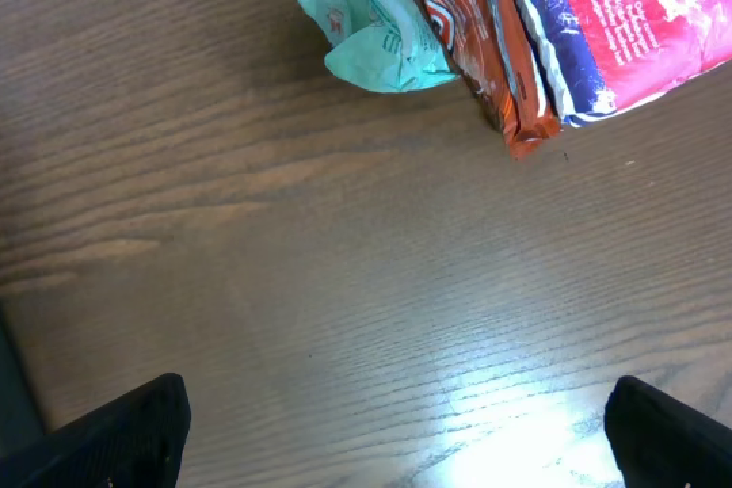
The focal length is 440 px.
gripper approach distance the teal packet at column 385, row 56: 6.7 inches
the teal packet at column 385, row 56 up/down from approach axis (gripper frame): Up: 2.4 inches
